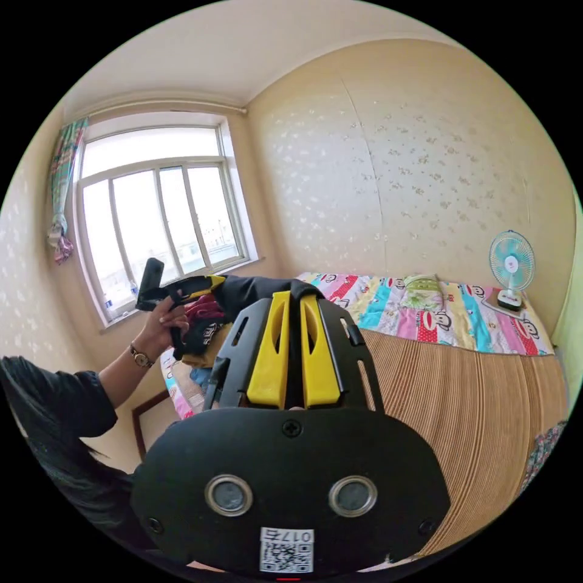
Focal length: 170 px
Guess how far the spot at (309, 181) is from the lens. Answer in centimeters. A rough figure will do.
152

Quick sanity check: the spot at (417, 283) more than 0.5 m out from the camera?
Yes

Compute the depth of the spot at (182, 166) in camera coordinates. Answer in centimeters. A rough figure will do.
136

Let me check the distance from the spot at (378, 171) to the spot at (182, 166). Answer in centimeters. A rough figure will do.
206

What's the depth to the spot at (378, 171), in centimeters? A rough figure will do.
109

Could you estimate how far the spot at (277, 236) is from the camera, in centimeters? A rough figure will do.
215

